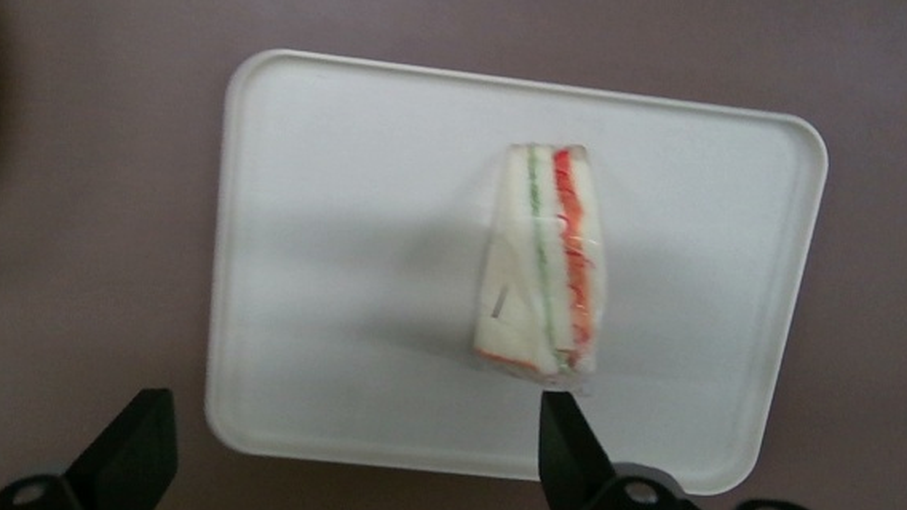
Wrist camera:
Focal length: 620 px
Across the image, toward the sandwich, which way does the tray @ x=340, y=272 need to go? Left or right?
Right
Is the sandwich narrow enough to fit between the fingers when they open to 5.6 cm? Reply YES or NO.
NO
